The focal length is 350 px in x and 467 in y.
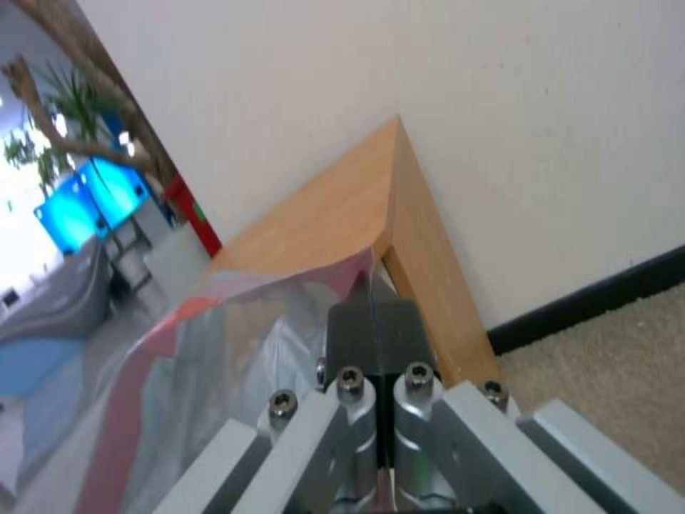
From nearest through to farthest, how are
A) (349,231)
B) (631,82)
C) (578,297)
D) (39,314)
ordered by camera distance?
(349,231)
(631,82)
(578,297)
(39,314)

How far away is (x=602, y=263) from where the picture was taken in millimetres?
672

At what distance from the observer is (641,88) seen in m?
0.551

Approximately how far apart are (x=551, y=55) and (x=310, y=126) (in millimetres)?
406

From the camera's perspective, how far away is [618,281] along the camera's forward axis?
679mm

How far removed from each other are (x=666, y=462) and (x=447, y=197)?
1.420 ft

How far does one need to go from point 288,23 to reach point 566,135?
19.41 inches

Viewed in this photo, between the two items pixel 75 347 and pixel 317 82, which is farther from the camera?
pixel 75 347

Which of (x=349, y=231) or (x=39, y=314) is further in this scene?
(x=39, y=314)

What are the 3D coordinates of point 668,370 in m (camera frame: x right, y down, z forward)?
(0.532, 0.135, 0.565)

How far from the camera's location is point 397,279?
12.11 inches

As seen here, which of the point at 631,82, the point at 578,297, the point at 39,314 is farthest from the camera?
the point at 39,314

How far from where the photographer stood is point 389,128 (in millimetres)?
549

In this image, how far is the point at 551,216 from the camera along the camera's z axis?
0.649 m

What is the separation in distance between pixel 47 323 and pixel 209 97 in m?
5.031

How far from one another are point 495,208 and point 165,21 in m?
0.646

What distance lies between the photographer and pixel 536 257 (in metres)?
0.684

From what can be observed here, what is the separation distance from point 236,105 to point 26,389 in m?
5.343

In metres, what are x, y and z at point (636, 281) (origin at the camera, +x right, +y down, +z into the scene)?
(0.571, 0.032, 0.672)

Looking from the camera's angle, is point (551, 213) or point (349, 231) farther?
point (551, 213)

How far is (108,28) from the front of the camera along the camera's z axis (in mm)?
623

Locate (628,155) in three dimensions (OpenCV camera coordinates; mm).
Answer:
(488, -134, 591)

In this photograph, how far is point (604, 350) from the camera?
0.643 m
